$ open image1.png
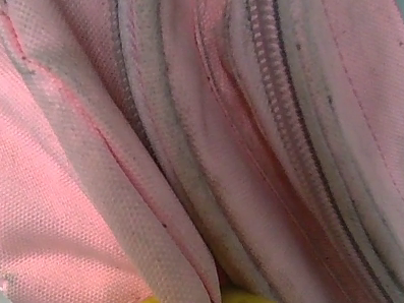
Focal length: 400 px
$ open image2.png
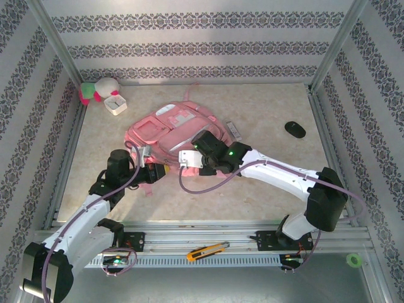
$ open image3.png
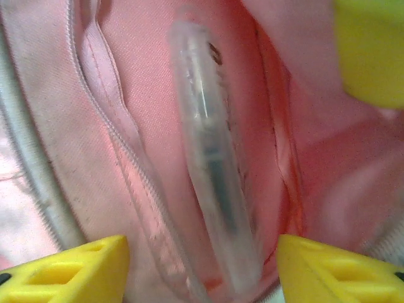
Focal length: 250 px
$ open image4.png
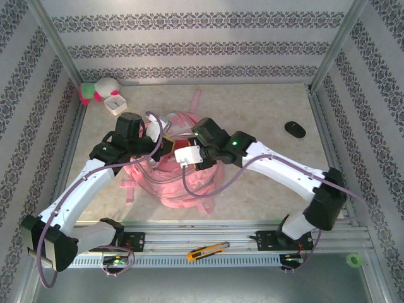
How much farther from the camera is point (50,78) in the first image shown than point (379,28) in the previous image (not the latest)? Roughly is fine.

22 millimetres

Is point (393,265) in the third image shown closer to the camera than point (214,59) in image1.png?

yes

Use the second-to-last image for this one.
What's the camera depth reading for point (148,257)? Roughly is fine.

106 millimetres

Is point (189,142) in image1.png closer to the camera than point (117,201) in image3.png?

yes

